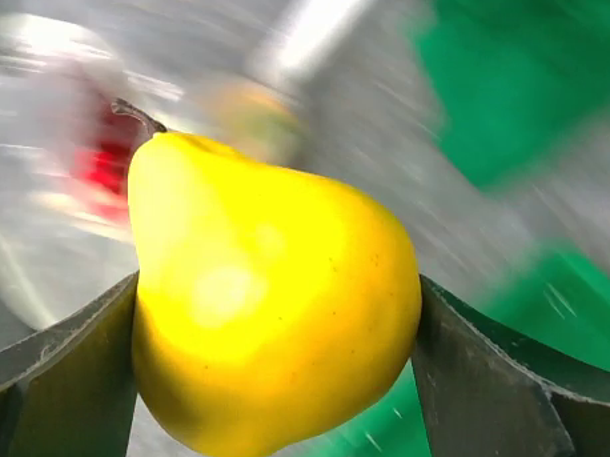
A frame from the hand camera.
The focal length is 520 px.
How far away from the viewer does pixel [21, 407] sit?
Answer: 74 millimeters
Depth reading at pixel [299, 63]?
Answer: 444 millimeters
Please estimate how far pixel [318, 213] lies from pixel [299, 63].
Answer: 359 millimeters
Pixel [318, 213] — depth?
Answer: 113 millimeters
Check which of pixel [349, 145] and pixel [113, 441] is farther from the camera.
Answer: pixel [349, 145]
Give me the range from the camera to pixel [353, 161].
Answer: 437 millimeters
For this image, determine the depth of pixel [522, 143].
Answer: 391 millimeters
